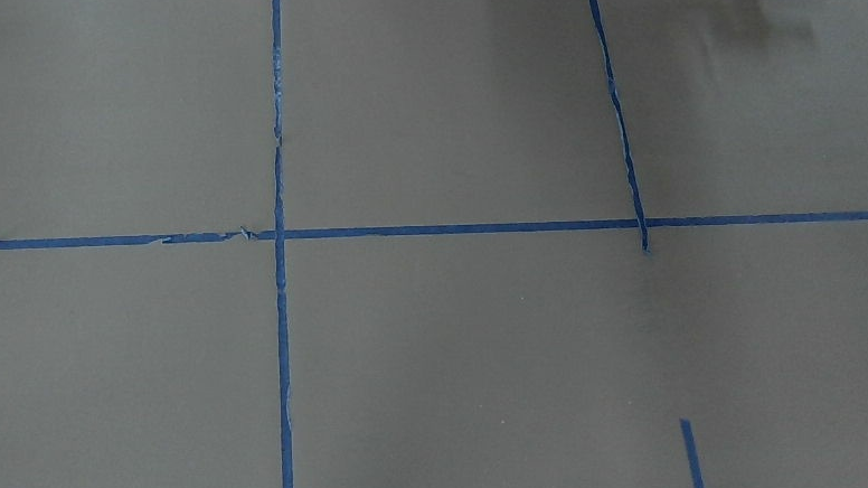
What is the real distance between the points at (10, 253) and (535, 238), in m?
0.561
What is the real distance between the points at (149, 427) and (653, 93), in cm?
67.9
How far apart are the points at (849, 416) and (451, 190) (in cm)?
45.7
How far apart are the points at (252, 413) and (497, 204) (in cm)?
34.3
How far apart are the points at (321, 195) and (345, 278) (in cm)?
9.5
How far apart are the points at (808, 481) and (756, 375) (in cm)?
10.4
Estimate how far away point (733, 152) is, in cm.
89.7
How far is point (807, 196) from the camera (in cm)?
88.0
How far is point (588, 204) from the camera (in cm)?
86.4
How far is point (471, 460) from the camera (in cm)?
75.2
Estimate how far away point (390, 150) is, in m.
0.878
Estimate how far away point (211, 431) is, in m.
0.754
